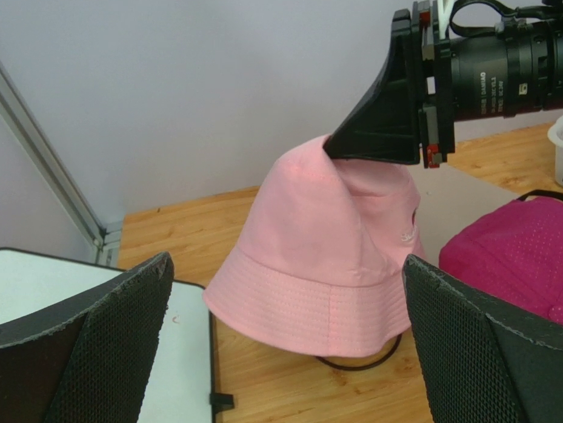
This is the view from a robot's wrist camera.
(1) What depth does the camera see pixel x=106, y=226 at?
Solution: 80.6 centimeters
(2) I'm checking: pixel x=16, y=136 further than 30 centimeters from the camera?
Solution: Yes
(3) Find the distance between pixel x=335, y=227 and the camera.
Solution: 33.8 centimeters
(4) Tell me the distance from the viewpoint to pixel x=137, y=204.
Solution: 79.2 centimeters
